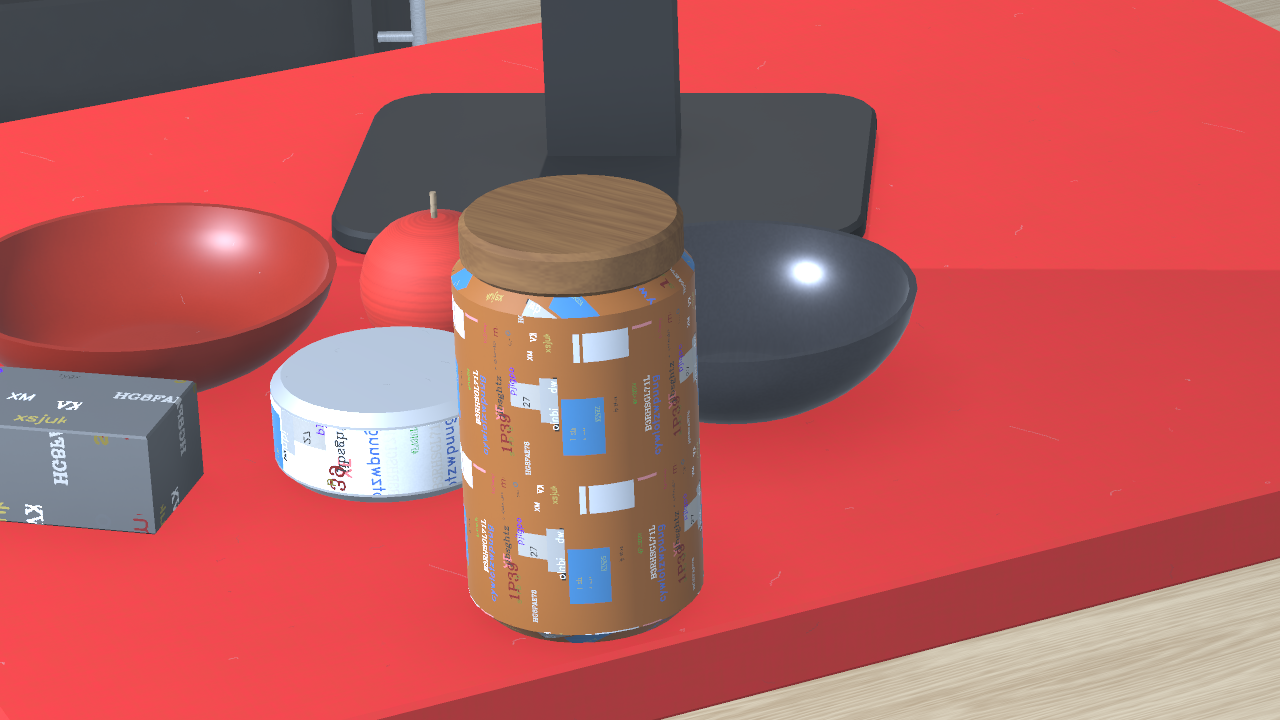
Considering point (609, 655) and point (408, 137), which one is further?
point (408, 137)

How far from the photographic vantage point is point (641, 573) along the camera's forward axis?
1.35 metres

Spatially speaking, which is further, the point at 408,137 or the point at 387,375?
the point at 408,137

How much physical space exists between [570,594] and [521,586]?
17mm

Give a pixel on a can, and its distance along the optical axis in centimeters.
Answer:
(370, 415), 144.7 centimeters

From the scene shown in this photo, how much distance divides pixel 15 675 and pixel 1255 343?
50.1 cm

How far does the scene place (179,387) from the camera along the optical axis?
1.47 m

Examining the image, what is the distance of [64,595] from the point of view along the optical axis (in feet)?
4.60

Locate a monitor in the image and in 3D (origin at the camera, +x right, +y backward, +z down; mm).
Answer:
(617, 133), at (-10, -1736, -96)

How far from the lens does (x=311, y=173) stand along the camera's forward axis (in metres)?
1.76

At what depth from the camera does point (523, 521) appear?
4.390 ft

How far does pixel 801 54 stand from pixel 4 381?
1.725 ft

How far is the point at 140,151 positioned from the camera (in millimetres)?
1793

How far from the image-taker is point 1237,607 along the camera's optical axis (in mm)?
3024

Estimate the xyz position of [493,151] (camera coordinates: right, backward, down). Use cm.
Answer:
(-6.2, -175.0, -8.9)

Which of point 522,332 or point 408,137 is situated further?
point 408,137

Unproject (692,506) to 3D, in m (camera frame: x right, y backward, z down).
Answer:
(0.017, -1.358, 0.048)

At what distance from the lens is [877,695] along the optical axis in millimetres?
2919

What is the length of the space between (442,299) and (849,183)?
23.2 centimetres
